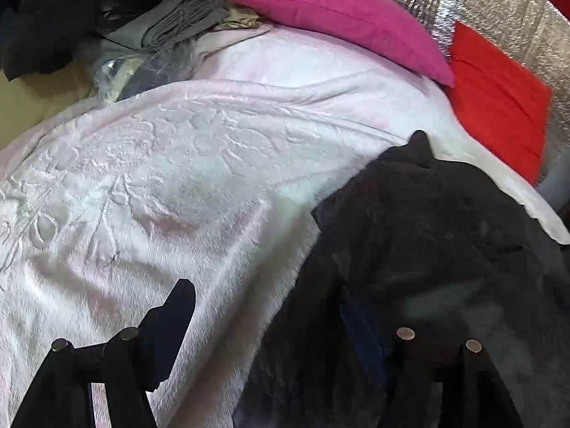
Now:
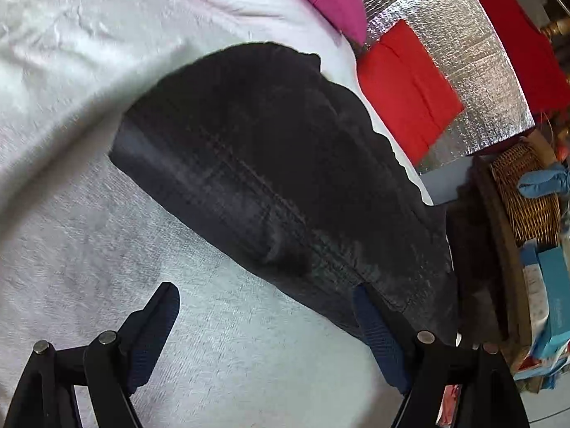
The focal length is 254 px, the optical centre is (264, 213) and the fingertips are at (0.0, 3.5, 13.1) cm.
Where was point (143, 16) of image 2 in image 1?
[206, 166]
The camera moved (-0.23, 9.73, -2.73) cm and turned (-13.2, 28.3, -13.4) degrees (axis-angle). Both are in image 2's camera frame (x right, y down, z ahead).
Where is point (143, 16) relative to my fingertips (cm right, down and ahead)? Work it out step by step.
Match in image 1: (206, 166)
Lens distortion: too large to triangulate
Estimated depth: about 17.7 cm
Right of the camera: about -12.2 cm
Down from the camera: about -20.0 cm
From the fingertips = (right, down, depth) - fingertips = (-12.2, -20.0, 17.7) - (0.0, 3.5, 13.1) = (-12.2, -23.5, 4.6) cm
Between the fingers? no
